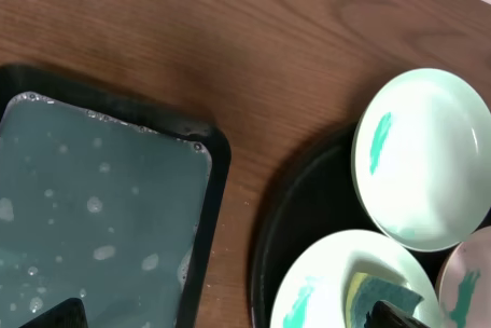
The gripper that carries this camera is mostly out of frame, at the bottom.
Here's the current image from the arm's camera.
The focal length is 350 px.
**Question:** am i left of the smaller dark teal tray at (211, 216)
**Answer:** no

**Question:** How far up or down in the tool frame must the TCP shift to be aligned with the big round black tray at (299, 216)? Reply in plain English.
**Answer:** Go 0.092 m down.

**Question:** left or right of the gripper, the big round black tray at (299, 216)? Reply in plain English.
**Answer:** That's right.

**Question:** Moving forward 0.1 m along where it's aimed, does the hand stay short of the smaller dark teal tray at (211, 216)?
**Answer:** yes

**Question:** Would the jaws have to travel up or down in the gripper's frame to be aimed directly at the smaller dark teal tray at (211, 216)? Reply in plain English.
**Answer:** Move down.

